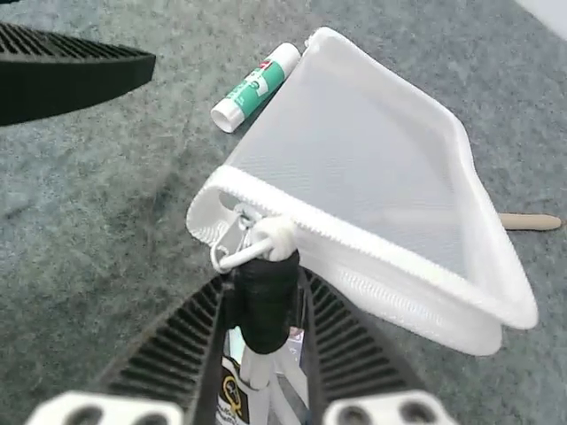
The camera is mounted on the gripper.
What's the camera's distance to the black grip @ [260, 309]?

Its depth is about 12.3 centimeters.

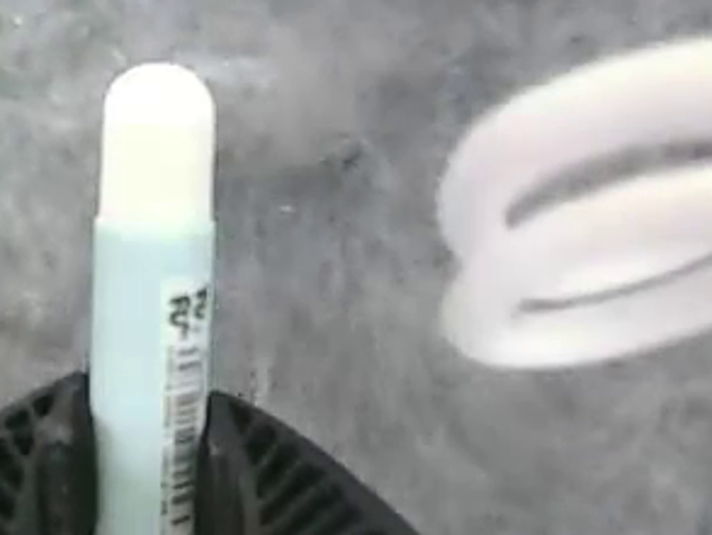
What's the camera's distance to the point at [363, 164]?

Its depth is about 15.8 centimeters.

